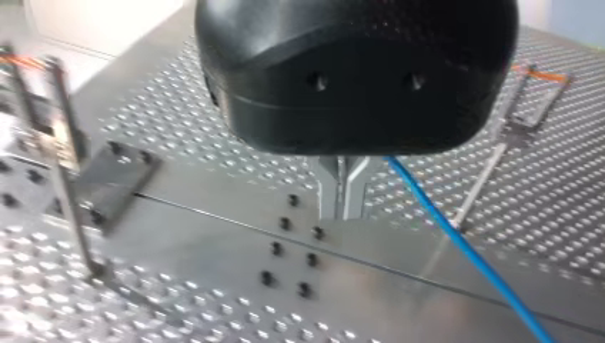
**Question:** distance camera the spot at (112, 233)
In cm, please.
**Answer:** 34.0 centimeters.

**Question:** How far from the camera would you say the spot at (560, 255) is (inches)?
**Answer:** 16.3 inches.

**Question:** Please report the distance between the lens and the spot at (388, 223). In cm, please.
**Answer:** 40.3 centimeters.

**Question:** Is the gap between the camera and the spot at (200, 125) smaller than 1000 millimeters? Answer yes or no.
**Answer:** Yes.

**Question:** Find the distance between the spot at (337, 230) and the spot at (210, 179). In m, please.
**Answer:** 0.127 meters.

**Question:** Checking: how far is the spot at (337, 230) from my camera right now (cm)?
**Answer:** 38.5 centimeters.

